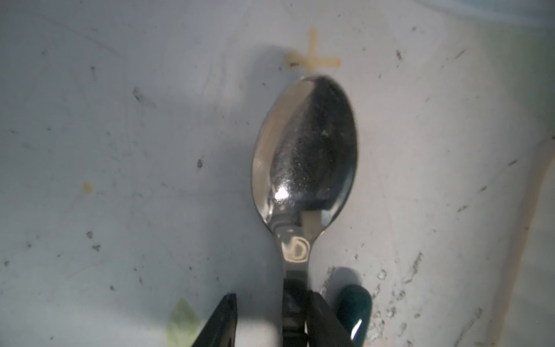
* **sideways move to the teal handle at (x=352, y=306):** 3.8 cm to the right
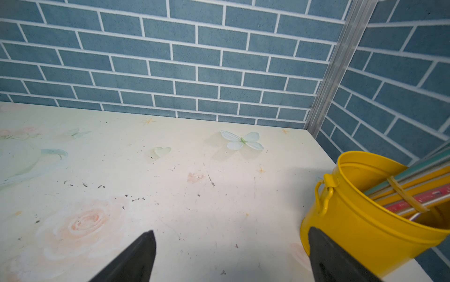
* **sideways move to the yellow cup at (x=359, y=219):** 12.1 cm to the right
